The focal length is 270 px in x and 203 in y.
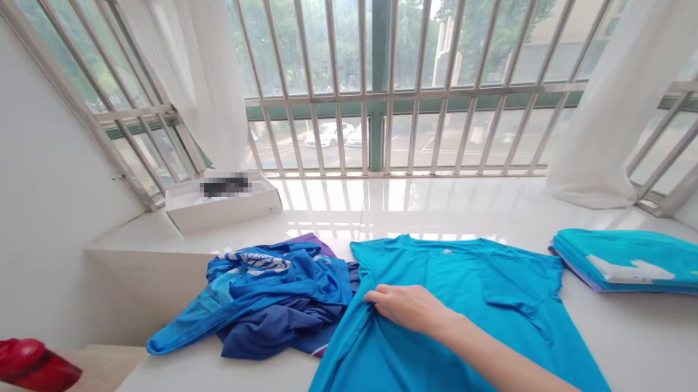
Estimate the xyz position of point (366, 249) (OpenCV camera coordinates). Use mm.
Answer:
(39, 163, 599)

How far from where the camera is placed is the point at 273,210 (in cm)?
98.1

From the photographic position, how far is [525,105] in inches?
40.93

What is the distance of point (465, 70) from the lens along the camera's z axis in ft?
3.28

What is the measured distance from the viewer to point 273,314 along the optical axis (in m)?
0.38

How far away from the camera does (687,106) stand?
2.678 feet

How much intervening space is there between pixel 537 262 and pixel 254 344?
0.56m

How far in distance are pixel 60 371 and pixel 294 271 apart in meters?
0.72

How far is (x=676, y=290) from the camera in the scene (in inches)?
16.35

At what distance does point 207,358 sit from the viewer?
0.37 meters

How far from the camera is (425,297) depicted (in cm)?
38.7

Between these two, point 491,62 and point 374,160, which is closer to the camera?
point 491,62

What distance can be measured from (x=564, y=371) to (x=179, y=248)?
0.94 metres

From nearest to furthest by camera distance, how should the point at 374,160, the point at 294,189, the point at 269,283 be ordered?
the point at 269,283 → the point at 374,160 → the point at 294,189

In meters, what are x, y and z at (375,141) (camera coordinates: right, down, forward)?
(0.112, -0.302, 1.218)

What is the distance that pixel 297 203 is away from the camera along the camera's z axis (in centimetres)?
146.2

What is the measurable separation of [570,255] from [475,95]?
81.9 centimetres

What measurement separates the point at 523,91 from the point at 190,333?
1.31 m

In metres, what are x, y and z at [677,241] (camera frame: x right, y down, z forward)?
(0.611, 0.113, 0.507)

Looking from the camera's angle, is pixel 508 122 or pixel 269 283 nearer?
pixel 269 283

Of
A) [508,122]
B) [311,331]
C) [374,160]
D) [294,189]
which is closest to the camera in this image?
[311,331]

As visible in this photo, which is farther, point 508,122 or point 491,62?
point 508,122

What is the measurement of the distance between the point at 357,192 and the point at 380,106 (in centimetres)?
49.6
